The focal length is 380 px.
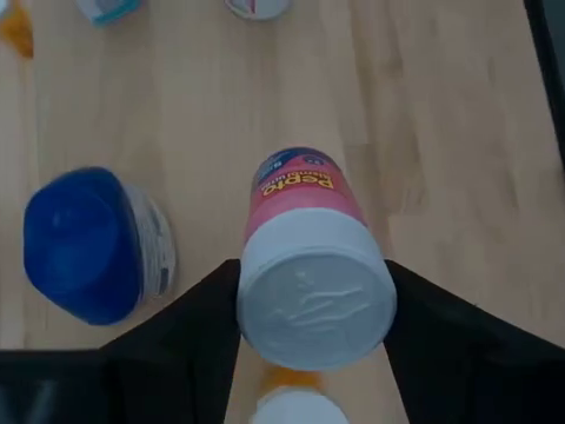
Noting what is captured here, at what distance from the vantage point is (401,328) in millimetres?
87

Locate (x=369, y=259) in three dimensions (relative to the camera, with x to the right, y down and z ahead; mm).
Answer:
(19, 11, 85)

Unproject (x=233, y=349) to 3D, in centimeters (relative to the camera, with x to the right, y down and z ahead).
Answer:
(-1.2, 3.3, 9.1)

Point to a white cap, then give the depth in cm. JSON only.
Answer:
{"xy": [310, 277], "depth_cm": 8.5}

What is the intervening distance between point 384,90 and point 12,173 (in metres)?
0.401

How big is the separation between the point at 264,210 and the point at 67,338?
0.604ft

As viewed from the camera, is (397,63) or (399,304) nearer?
(399,304)

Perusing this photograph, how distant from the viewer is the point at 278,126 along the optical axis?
0.810 feet

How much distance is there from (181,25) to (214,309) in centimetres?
24.0

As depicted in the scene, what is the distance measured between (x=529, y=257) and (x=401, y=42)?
0.264 metres

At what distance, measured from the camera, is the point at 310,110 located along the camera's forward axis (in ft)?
0.818

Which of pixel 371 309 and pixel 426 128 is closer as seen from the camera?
pixel 371 309

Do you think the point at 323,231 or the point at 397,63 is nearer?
the point at 323,231

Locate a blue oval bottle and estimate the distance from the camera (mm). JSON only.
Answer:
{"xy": [94, 245], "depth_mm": 144}

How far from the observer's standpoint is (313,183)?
109 millimetres

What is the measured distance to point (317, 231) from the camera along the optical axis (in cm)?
8.8

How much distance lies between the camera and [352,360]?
91mm

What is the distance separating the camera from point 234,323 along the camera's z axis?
89 mm

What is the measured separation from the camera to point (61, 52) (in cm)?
25.2
